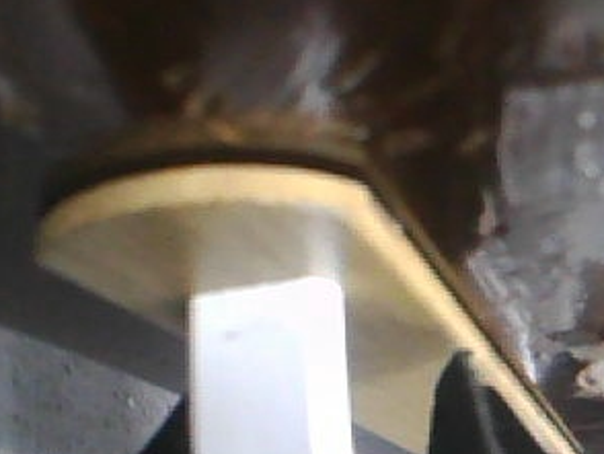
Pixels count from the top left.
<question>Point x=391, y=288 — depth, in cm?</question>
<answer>About 9.8cm.</answer>
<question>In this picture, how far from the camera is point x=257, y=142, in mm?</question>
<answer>About 83mm.</answer>
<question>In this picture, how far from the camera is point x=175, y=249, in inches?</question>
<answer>About 3.5in.</answer>
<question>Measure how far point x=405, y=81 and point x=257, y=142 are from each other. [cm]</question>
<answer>About 1.4cm.</answer>
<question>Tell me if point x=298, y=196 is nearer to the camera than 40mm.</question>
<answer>Nope.</answer>
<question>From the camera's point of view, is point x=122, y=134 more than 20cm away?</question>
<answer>Nope.</answer>
